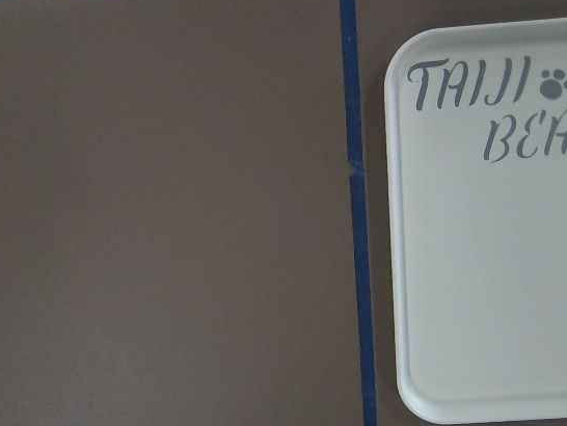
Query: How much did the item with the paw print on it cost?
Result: Can't tell from the photo
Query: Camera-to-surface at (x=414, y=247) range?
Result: 33.4 centimetres.
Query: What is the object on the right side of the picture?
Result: A white tray with grey lettering
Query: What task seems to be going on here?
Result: No clear task is visible, as nothing is being handled in view.
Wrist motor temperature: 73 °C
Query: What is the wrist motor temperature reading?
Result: The wrist motor temperature reads 73 °C.
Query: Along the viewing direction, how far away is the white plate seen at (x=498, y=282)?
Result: 33.6 centimetres.
